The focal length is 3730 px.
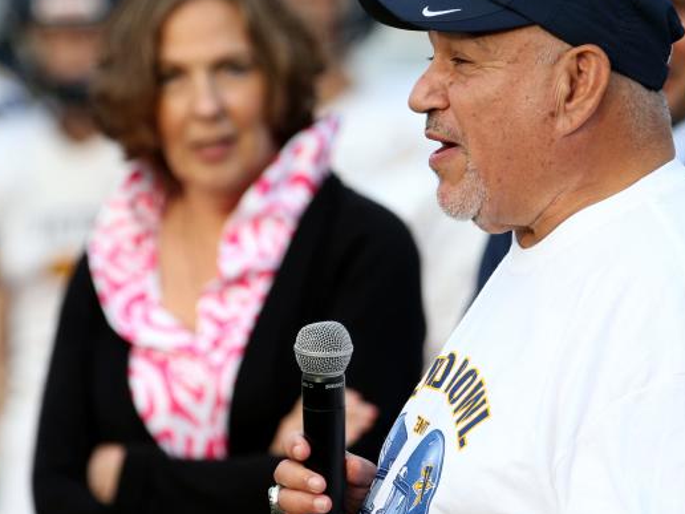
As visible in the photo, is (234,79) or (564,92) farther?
(234,79)

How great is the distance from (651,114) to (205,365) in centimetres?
226

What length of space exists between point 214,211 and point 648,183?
286cm

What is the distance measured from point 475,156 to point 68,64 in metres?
7.19

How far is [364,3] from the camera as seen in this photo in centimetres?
516

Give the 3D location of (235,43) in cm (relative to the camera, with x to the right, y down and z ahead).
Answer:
(-22, -44, 768)

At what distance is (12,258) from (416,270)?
4096mm

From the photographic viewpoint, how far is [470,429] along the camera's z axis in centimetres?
475

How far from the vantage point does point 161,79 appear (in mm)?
7705

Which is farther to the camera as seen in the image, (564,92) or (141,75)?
(141,75)

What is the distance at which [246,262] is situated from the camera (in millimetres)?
7080

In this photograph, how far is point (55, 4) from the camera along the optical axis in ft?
40.3

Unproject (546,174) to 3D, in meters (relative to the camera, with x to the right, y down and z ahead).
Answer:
(0.27, -0.11, 4.86)

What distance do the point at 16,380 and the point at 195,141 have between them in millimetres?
3763

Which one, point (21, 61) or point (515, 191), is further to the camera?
point (21, 61)

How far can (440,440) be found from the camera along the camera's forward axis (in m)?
4.85

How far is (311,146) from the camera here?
7.38 meters

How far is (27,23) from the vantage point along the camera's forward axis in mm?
12670

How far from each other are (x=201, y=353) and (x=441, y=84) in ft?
6.85

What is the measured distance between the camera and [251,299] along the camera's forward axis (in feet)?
23.2

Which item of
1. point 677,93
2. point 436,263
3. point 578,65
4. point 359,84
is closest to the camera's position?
point 578,65

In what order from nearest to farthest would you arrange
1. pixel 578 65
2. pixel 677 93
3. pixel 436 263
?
pixel 578 65
pixel 677 93
pixel 436 263

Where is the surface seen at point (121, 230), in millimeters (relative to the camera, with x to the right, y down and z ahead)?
(-438, -53, 7390)
